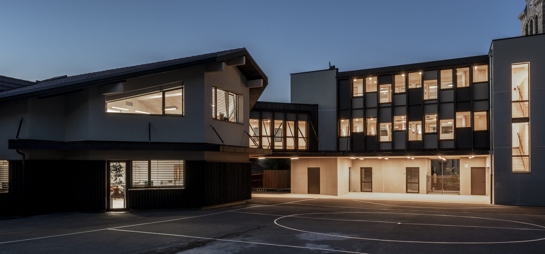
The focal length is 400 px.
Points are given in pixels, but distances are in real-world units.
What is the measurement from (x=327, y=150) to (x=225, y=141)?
499 inches

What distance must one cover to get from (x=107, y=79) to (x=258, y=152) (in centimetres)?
887

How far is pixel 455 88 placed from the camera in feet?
91.3

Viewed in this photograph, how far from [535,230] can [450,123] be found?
15.4 meters

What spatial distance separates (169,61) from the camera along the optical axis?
2067cm

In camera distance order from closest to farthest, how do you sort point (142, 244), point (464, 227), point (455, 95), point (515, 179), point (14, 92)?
point (142, 244) → point (464, 227) → point (14, 92) → point (515, 179) → point (455, 95)

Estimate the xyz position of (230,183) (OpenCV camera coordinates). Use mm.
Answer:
(-2304, 3061, 21875)

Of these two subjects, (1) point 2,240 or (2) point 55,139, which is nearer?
(1) point 2,240

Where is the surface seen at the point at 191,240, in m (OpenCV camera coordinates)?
(-2.27, 3.15, 11.27)

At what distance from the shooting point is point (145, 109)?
1881 cm

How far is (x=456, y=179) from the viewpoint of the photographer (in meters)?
32.0

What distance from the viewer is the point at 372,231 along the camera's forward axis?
13.0 m

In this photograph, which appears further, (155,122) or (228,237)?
(155,122)

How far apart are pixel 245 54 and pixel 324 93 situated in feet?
41.8

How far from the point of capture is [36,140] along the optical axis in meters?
17.7

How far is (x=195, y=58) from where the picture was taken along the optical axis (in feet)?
63.2

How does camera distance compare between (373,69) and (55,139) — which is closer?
(55,139)

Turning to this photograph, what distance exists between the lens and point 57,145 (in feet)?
53.6

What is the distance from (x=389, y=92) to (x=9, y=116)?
938 inches

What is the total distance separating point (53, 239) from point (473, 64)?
86.6 feet

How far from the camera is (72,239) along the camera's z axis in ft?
37.1

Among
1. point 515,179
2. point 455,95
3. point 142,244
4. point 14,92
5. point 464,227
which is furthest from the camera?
point 455,95

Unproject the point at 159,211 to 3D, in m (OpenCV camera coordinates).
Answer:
(-5.26, 3.90, 18.75)
